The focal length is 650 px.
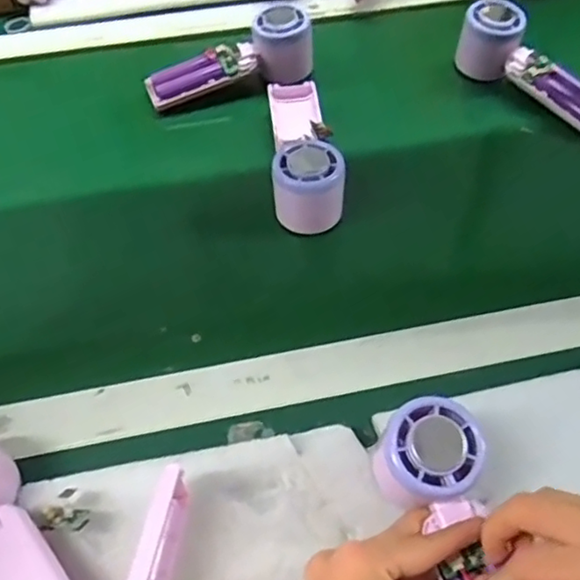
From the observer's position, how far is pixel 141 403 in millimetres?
445

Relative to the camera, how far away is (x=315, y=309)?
1.898 ft

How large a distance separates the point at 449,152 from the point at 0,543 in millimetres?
569

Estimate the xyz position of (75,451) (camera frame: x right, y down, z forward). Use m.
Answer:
(-0.140, 0.105, 0.423)

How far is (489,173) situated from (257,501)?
452mm

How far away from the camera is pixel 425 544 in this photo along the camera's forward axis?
31.8 cm

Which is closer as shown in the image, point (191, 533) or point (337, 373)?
point (191, 533)

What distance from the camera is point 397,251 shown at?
0.811m

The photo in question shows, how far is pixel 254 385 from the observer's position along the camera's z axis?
0.447 metres

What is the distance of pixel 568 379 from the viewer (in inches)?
16.59

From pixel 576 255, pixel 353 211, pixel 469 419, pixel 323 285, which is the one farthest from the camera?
pixel 353 211

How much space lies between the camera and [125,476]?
398 mm

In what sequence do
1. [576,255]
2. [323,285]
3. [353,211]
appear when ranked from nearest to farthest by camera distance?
[323,285] → [576,255] → [353,211]

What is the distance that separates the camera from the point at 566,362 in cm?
43.5

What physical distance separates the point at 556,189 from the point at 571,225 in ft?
0.121

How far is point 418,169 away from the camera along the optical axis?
0.749 meters

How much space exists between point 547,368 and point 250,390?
20.3 cm

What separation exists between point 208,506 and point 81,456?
9.5cm

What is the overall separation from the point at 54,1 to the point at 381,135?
385 millimetres

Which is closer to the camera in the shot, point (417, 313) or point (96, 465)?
point (96, 465)

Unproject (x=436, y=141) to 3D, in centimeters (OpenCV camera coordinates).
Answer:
(16.2, -16.3, 71.6)

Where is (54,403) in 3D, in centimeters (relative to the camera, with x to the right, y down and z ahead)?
(-16.2, 7.8, 44.8)

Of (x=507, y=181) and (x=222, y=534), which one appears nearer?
(x=222, y=534)
